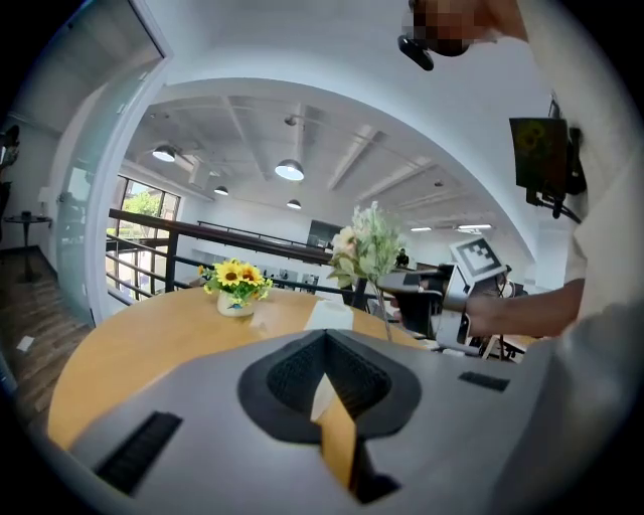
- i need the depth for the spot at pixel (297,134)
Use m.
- 2.886m
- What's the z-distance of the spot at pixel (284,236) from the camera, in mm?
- 6347mm
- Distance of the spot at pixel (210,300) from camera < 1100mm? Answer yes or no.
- yes
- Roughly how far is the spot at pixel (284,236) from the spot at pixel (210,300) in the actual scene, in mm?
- 6108mm
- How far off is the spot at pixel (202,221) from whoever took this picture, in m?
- 5.510m
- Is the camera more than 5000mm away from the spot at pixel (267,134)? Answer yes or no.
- no
